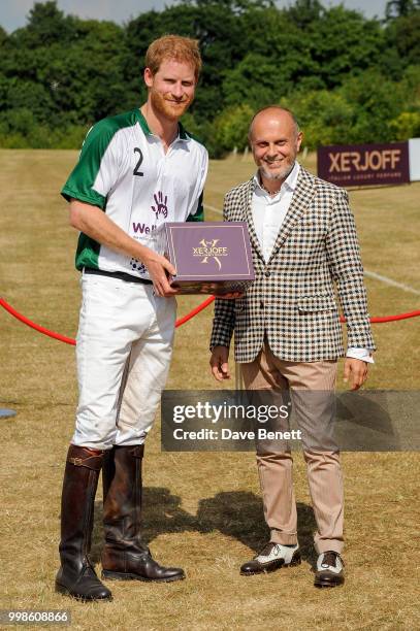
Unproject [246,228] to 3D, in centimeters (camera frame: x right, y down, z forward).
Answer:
(17, -40, 498)

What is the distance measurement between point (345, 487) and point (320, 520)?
1.69 metres

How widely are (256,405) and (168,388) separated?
474cm

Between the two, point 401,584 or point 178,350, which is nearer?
point 401,584

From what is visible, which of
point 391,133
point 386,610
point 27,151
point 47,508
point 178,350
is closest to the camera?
point 386,610

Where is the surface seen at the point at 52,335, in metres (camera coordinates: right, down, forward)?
(-1.21, 0.15, 8.26)

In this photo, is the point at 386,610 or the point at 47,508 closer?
the point at 386,610

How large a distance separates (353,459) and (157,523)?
6.14ft

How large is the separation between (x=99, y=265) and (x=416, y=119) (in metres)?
47.5

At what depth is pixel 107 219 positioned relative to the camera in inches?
189

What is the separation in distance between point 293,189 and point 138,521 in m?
1.80

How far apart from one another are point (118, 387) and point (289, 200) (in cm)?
119

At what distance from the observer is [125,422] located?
17.1 feet

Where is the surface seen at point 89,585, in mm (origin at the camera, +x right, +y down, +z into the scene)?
(-552, 1233, 4945)

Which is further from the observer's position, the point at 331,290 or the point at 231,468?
the point at 231,468

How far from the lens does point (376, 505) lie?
21.1 feet

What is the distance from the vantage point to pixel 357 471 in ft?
23.6

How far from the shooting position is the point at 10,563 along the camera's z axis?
5.46 meters

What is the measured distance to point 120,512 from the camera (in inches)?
209

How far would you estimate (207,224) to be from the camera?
490cm

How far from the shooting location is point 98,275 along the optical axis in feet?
16.2

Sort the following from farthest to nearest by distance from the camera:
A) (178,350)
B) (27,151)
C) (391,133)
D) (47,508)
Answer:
(27,151), (391,133), (178,350), (47,508)

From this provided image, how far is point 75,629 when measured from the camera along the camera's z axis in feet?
15.1
